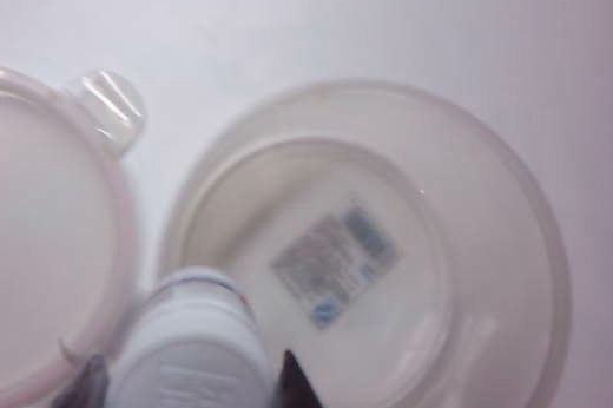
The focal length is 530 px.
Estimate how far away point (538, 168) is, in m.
0.287
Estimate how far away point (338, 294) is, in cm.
26.3
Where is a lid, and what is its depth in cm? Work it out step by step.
Position in the image: (386, 237)
Edges: (243, 119), (543, 407)
Apparent size = √((543 - 243)² + (407 - 119)²) = 416 px
True size ≈ 21.0 cm
Depth = focal length · true size / apparent size = 530 · 21.0 / 416 = 26.8 cm
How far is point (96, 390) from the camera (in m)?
0.087
